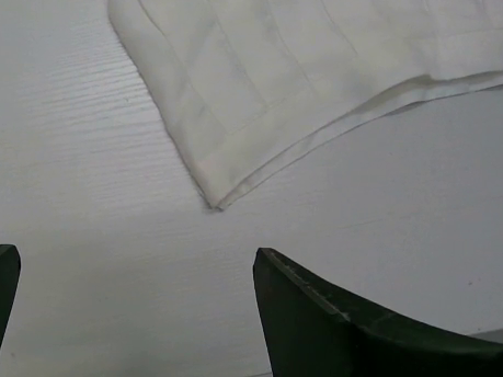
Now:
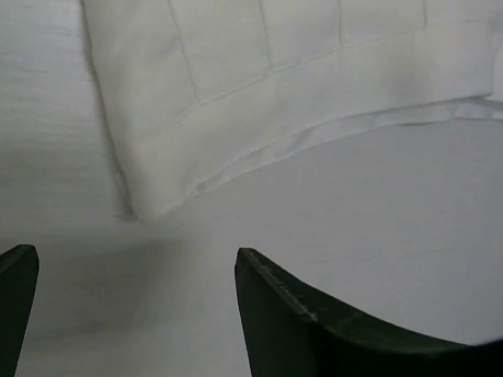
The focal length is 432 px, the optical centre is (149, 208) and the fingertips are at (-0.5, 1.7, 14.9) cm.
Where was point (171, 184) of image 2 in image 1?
[223, 181]
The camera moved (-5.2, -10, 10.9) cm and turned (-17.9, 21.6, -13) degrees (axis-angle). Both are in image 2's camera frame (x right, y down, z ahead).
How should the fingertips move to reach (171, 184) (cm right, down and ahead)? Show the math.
Same point in image 1: (223, 181)
Lens distortion: small
Corrected for the turn = (223, 181) rotated by (17.9, -21.6, 13) degrees = (79, 37)
Shift in y = 37 - 184 = -147 px
Pixels from centre = 37 - 208 = -171 px
Depth = (focal length * move down - pixels from centre * move ahead) / shift = (432 * (-10) - (-171) * 10.9) / (-147) = (-4320 - (-1863.9)) / (-147) = -2456.1 / (-147) = 16.7 cm
Right of the camera = (x - centre x) * depth / focal length = (171 - 149) * 16.7 / 432 = 0.9 cm
Down from the camera = (y - centre y) * depth / focal length = (184 - 208) * 16.7 / 432 = -0.9 cm
From the fingertips = (right, down, depth) - fingertips = (0.9, -0.9, 16.7) - (-0.5, 1.7, 14.9) = (1.4, -2.6, 1.8) cm
Is that point where the fingertips would close? no
